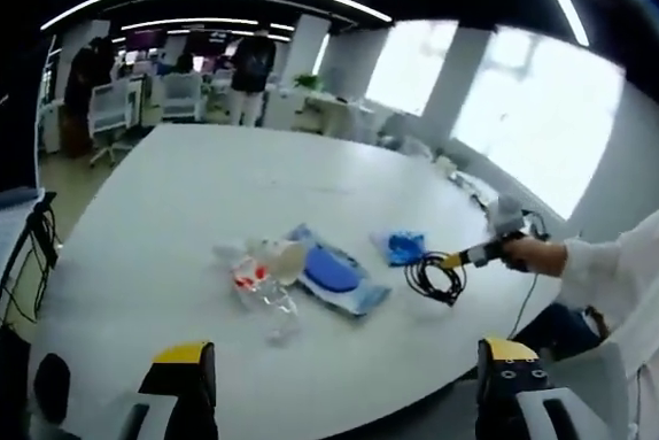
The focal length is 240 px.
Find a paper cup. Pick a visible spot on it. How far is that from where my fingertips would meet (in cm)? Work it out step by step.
Where the fingertips would meet: at (334, 335), depth: about 12.4 cm
Paper cup: at (283, 256), depth: about 33.9 cm
Forward = object depth - fingertip depth = 33.9 - 12.4 = 21.5 cm
Right of the fingertips: about -7.7 cm
Down from the fingertips: about -2.9 cm
Distance = sqrt(forward^2 + right^2 + down^2) = sqrt(21.5^2 + (-7.7)^2 + (-2.9)^2) = 23.0 cm
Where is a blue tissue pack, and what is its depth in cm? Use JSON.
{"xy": [333, 276], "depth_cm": 41.8}
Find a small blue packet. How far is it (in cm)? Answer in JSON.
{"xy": [400, 247], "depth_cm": 55.1}
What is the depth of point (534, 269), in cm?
32.9
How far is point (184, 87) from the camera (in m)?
1.847
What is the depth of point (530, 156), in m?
1.756
